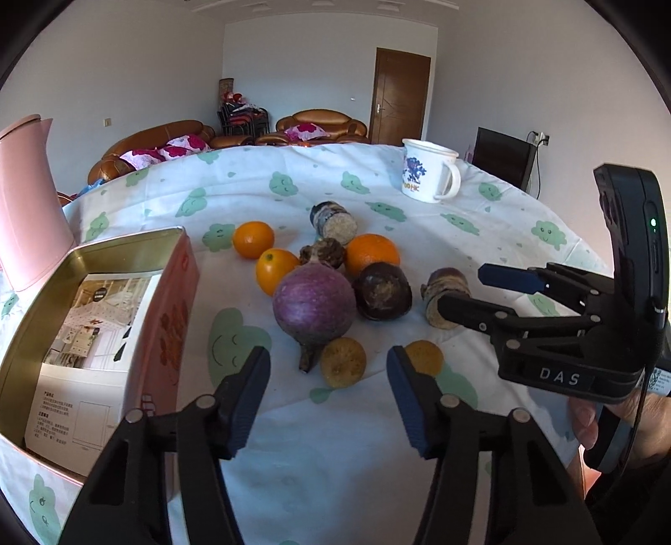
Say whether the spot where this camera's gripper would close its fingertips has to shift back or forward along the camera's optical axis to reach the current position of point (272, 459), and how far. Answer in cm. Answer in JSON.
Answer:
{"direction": "back", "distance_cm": 2.7}

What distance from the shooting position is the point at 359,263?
0.649 ft

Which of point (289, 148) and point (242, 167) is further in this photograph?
point (289, 148)

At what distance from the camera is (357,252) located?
20.0cm

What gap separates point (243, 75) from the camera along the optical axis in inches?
118.49

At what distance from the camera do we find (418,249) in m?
0.262

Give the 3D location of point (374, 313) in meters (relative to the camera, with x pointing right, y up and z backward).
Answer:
(0.031, -0.018, -0.171)

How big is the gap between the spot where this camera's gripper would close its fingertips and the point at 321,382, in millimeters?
24

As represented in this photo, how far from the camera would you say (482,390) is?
0.136m

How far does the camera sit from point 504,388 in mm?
136

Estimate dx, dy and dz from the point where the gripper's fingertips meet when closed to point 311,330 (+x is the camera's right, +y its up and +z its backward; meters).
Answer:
(-0.009, 0.011, -0.007)

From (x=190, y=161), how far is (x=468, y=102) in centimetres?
313.2

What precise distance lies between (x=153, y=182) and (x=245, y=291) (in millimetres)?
299

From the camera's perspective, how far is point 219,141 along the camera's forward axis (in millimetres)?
2773

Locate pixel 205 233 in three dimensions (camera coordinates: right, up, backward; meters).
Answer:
(-0.140, 0.061, -0.265)

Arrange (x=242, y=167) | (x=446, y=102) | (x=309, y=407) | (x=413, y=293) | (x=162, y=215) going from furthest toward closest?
(x=446, y=102) → (x=242, y=167) → (x=162, y=215) → (x=413, y=293) → (x=309, y=407)

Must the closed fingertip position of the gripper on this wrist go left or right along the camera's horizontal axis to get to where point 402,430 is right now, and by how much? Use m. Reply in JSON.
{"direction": "right", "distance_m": 0.040}

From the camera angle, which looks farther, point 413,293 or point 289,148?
point 289,148

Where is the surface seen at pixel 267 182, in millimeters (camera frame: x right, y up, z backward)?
(-97, 165, -378)

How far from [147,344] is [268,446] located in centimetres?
8.0

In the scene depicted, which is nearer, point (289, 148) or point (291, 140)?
point (289, 148)

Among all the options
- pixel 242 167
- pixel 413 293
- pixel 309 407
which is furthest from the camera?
pixel 242 167

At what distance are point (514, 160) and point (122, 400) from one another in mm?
1759

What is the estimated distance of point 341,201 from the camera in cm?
34.9

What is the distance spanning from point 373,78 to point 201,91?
266.0 centimetres

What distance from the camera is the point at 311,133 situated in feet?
9.571

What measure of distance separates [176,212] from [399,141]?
4.273 metres
